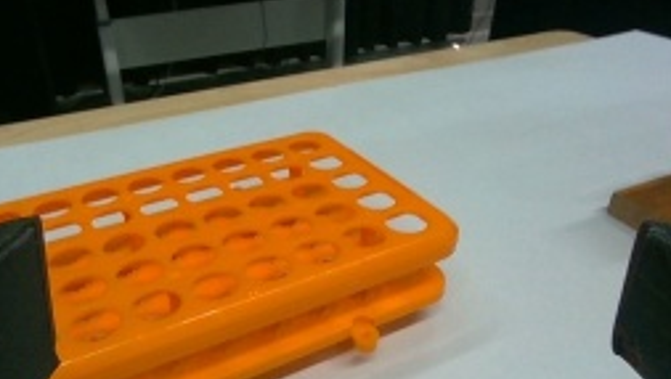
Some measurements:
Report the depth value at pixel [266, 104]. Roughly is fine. 50 centimetres
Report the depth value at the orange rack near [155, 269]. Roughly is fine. 22 centimetres
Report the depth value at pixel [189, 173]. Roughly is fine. 29 centimetres
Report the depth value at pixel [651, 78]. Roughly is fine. 58 centimetres
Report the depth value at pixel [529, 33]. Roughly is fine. 157 centimetres
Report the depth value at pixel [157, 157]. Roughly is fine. 41 centimetres
